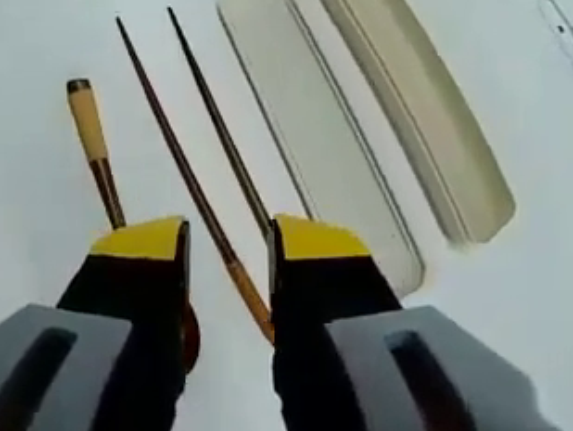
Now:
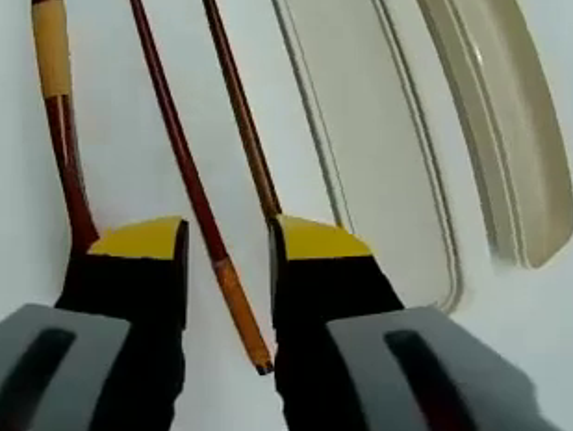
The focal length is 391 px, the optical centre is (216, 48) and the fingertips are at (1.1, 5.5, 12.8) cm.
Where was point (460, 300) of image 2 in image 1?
[425, 277]
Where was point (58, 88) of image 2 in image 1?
[97, 153]
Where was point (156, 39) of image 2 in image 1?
[167, 116]
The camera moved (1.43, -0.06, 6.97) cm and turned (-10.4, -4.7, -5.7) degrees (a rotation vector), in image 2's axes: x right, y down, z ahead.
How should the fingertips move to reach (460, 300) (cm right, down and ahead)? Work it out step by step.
Same point in image 1: (425, 277)
Lens distortion: significant, but it mostly cancels in the depth
Corrected for the turn = (425, 277) rotated by (10.4, 4.7, 5.7) degrees = (427, 217)
Shift in y = 217 - 300 = -83 px
Pixels from centre = 217 - 48 = 169 px
Depth = (focal length * move down - pixels from centre * move ahead) / shift = (391 * (-0.06) - 169 * 6.97) / (-83) = (-23.46 - 1177.93) / (-83) = -1201.39 / (-83) = 14.5 cm
Right of the camera ~ 13.0 cm
Down from the camera ~ 13.4 cm
Offset = (right, down, depth) - fingertips = (13.0, 13.4, 14.5) - (1.1, 5.5, 12.8) = (11.9, 7.9, 1.7) cm
Between the fingers? no
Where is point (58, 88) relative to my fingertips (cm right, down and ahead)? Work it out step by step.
Same point in image 1: (97, 153)
Lens distortion: small
Corrected for the turn = (97, 153) rotated by (10.4, 4.7, 5.7) degrees = (128, 68)
Shift in x = 128 - 58 = 70 px
Pixels from centre = 128 - 216 = -88 px
Depth = (focal length * move right - pixels from centre * move ahead) / shift = (391 * 1.43 - (-88) * 6.97) / 70 = (559.13 - (-613.36)) / 70 = 1172.49 / 70 = 16.7 cm
Right of the camera ~ -7.2 cm
Down from the camera ~ 1.8 cm
Offset = (right, down, depth) - fingertips = (-7.2, 1.8, 16.7) - (1.1, 5.5, 12.8) = (-8.3, -3.7, 3.9) cm
Between the fingers? no
